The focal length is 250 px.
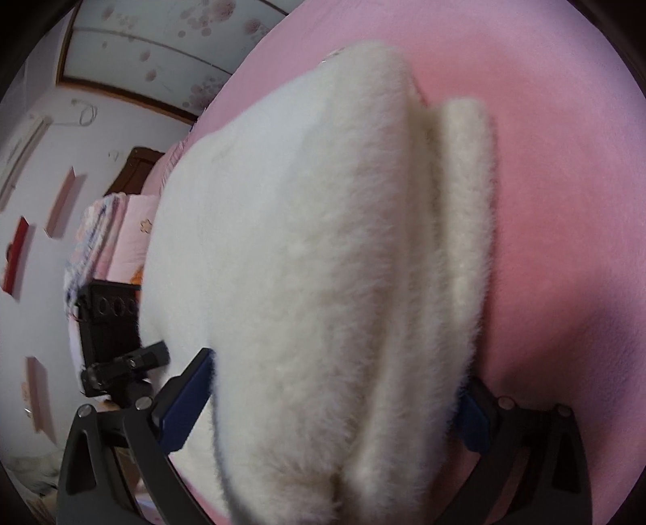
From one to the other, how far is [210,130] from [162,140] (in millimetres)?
1613

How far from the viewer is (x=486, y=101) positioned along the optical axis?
2.45 inches

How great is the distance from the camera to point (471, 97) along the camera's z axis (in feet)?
0.218

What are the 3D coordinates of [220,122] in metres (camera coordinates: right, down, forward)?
(-0.259, -0.387, 0.491)

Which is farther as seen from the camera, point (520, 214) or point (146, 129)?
point (146, 129)

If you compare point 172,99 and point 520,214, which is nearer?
point 520,214

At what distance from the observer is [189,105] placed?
1613 mm

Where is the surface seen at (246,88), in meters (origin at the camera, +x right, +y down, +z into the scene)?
(-0.174, -0.423, 0.414)

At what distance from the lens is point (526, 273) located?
0.173 feet

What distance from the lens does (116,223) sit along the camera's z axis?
2.516 ft

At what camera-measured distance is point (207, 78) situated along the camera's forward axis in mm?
1377

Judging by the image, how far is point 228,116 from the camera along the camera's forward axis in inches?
17.03

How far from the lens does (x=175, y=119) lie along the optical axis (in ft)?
5.441

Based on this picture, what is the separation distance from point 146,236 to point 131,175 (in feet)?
3.100

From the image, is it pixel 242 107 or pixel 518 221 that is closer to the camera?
pixel 518 221
